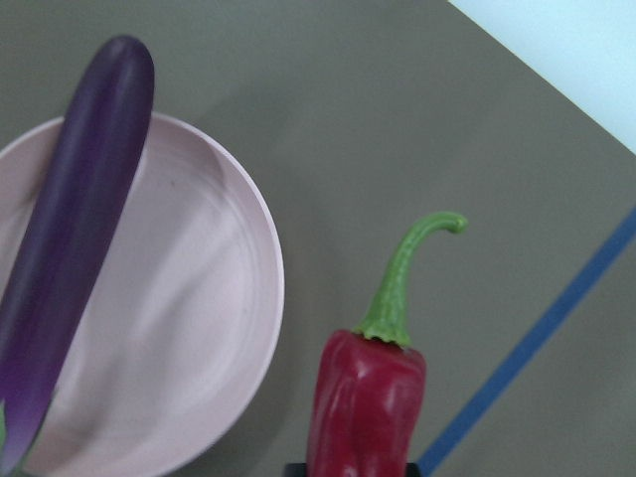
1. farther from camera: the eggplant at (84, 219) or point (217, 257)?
My answer is point (217, 257).
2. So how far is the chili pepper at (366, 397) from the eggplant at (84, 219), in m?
About 0.175 m, straight-line.
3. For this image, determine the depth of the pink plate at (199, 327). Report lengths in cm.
Roughly 26.4 cm from the viewpoint.
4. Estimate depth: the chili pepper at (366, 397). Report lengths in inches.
Roughly 4.5 in.
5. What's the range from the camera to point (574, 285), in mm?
Approximately 260 mm.
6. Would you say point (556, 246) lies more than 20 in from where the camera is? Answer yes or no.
No
